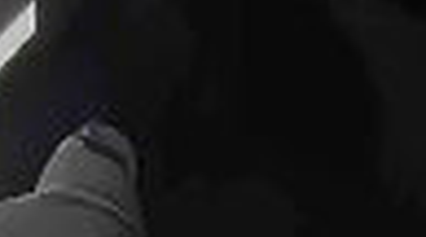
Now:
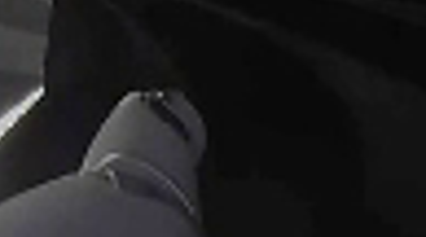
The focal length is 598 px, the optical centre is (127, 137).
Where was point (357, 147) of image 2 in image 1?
[374, 89]
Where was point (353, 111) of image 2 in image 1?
[367, 48]
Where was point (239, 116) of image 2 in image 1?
[246, 56]
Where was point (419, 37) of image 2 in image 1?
out of view
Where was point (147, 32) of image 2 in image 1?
out of view
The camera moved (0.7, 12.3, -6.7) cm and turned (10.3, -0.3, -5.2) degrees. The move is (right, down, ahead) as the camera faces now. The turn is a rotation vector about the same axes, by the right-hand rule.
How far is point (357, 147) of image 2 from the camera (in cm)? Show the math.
Same point in image 1: (374, 89)
Lens distortion: too large to triangulate
Depth by eye ≈ 96.1 cm
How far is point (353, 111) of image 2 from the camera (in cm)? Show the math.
Same point in image 1: (367, 48)
Lens distortion: too large to triangulate
Depth by eye ≈ 100.0 cm
